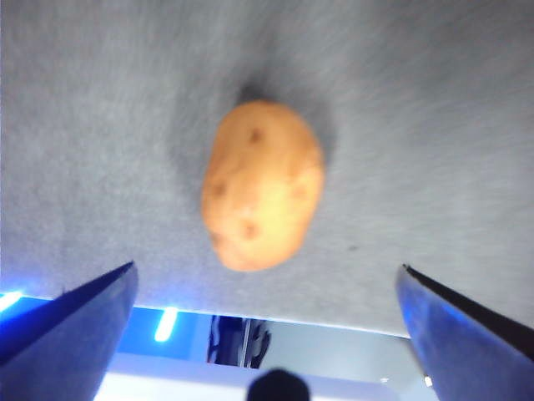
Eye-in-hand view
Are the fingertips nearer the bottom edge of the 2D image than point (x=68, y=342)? No
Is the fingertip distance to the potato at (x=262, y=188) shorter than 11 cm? Yes
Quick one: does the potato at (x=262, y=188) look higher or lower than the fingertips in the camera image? Higher
